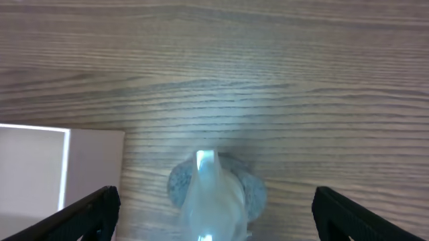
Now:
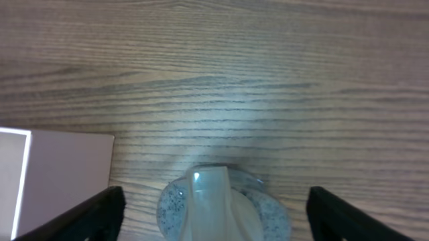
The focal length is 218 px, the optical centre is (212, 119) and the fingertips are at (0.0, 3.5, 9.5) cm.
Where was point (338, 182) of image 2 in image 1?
[311, 165]
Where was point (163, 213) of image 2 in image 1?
[172, 188]
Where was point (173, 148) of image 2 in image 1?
[175, 141]
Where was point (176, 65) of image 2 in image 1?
[176, 71]
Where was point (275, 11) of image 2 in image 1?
[258, 23]
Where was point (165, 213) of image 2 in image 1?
[173, 188]
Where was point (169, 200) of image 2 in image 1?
[176, 179]
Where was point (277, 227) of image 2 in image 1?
[256, 195]
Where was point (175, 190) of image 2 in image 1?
[181, 171]
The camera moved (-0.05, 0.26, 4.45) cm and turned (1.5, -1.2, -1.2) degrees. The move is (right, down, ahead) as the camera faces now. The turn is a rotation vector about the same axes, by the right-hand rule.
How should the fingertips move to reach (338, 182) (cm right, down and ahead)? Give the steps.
In image 1: (311, 165)
Lens distortion: small
Without the rotation = (311, 165) rotated by (-1.5, 1.2, 1.2) degrees = (316, 174)
Disparity in x = 316 − 338 = -22 px
Pixels from centre = 316 − 212 = 104 px
Depth = (focal length × move right − pixels from centre × move ahead) / disparity = (218 × (-0.05) − 104 × 4.45) / (-22) = (-10.9 − 462.8) / (-22) = -473.7 / (-22) = 21.5 cm
Right of the camera ≈ 12.6 cm
Down from the camera ≈ 6.3 cm
Offset = (right, down, depth) − fingertips = (12.6, 6.3, 21.5) − (0.0, 3.5, 9.5) = (12.6, 2.8, 12.0) cm
Would the fingertips close on that exact spot? no
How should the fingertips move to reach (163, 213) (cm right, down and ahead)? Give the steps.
In image 1: (172, 188)
Lens distortion: small
Without the rotation = (172, 188) rotated by (-1.5, 1.2, 1.2) degrees = (175, 193)
Disparity in y = 193 − 213 = -20 px
Pixels from centre = 193 − 119 = 74 px
Depth = (focal length × move down − pixels from centre × move ahead) / disparity = (218 × 0.26 − 74 × 4.45) / (-20) = (56.68 − 329.3) / (-20) = -272.62 / (-20) = 13.6 cm
Right of the camera = (x − centre x) × depth / focal length = (163 − 212) × 13.6 / 218 = -3.1 cm
Down from the camera = (y − centre y) × depth / focal length = (213 − 119) × 13.6 / 218 = 5.9 cm
Offset = (right, down, depth) − fingertips = (-3.1, 5.9, 13.6) − (0.0, 3.5, 9.5) = (-3.1, 2.4, 4.1) cm
Would the fingertips close on that exact spot? no
